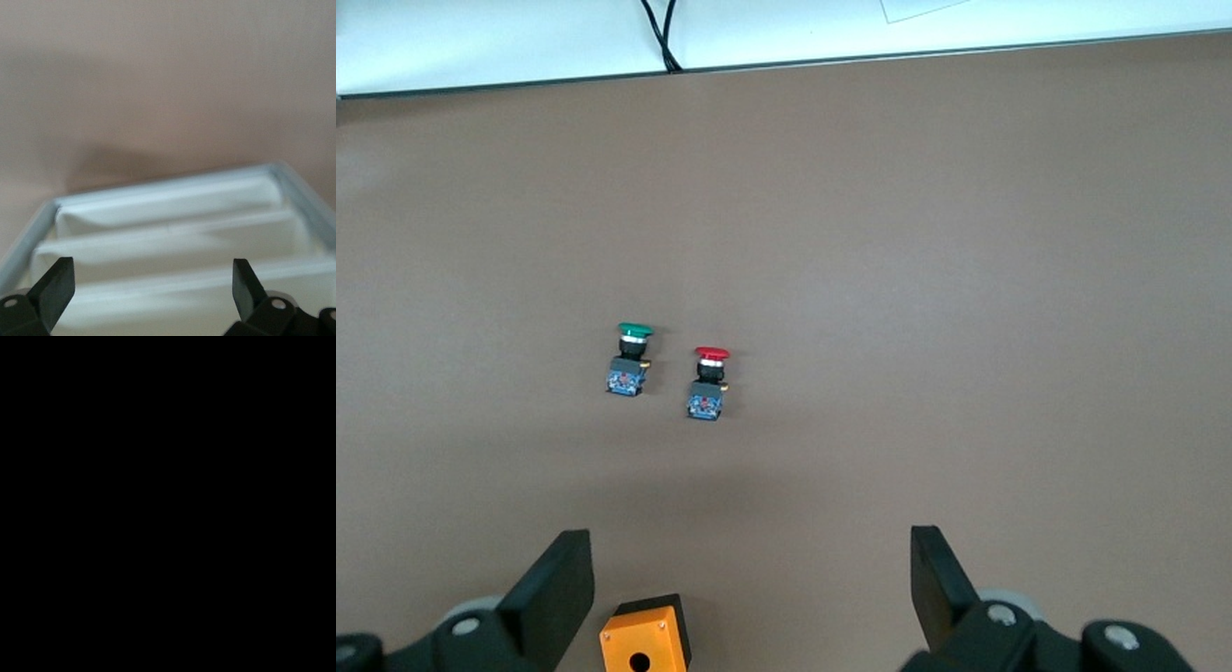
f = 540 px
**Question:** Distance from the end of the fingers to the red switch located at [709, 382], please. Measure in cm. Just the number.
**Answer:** 44

